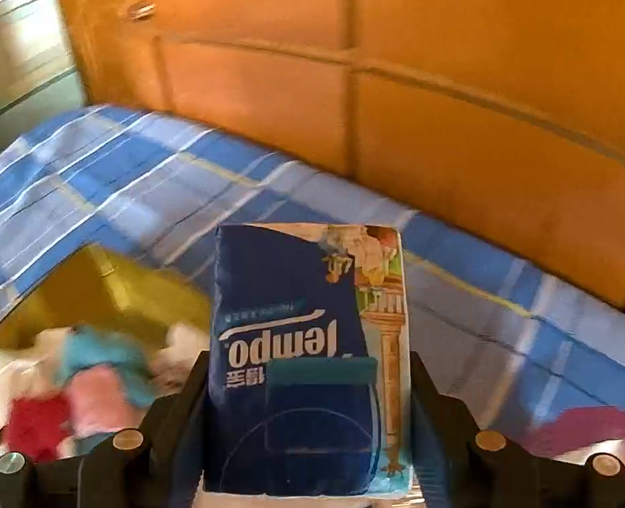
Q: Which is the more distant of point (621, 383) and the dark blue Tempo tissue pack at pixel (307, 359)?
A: That's point (621, 383).
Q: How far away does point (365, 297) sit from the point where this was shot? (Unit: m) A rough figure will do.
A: 0.10 m from the camera.
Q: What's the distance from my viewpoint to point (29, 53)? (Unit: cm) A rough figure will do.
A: About 251 cm.
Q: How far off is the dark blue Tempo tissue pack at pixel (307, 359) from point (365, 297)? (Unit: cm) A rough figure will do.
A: Close to 2 cm.
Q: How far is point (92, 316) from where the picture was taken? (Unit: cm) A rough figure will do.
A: That's 39 cm.
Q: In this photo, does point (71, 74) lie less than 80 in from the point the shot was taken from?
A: No
